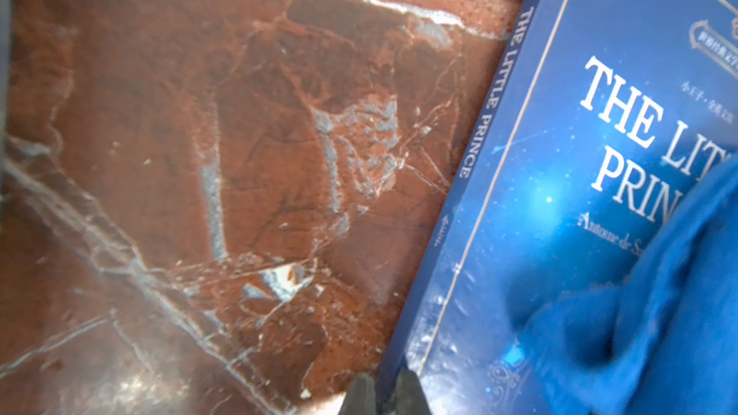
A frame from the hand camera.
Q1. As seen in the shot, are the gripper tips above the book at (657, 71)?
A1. no

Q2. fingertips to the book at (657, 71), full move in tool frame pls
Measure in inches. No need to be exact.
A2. right by 4 / up by 3 / forward by 2

